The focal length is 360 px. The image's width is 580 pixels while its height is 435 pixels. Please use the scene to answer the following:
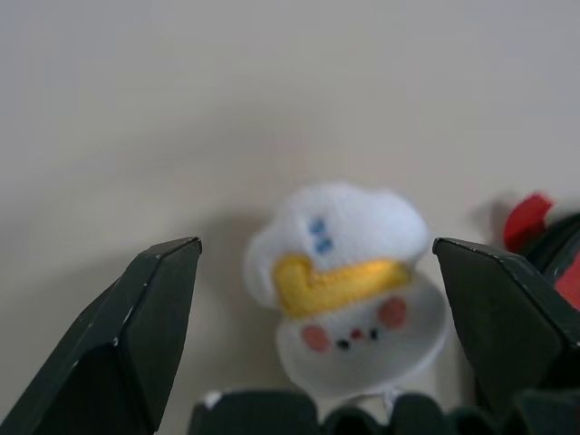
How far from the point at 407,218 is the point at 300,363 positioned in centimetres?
5.4

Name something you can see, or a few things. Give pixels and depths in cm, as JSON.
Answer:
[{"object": "white plush charm", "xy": [339, 282], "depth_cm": 10.1}]

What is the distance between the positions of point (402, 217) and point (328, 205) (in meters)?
0.02

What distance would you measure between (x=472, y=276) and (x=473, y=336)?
0.55 inches

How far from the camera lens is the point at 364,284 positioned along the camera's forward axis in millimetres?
101

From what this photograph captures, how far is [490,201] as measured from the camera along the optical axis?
16.5 cm

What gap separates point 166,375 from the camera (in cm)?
7.4

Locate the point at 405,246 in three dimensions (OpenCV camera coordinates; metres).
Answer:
(0.034, 0.008, 0.105)

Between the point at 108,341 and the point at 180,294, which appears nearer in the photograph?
the point at 108,341

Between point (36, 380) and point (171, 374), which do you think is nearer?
point (36, 380)

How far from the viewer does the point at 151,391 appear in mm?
67

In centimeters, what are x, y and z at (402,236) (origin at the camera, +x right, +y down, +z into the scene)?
(3.3, 0.5, 10.5)

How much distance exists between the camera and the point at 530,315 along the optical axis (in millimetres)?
65

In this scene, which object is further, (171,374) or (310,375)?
(310,375)

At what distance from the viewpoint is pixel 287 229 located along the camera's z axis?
0.356ft

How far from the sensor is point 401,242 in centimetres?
10.5

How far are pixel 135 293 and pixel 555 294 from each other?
0.08 metres

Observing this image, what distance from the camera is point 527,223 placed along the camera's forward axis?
0.488ft
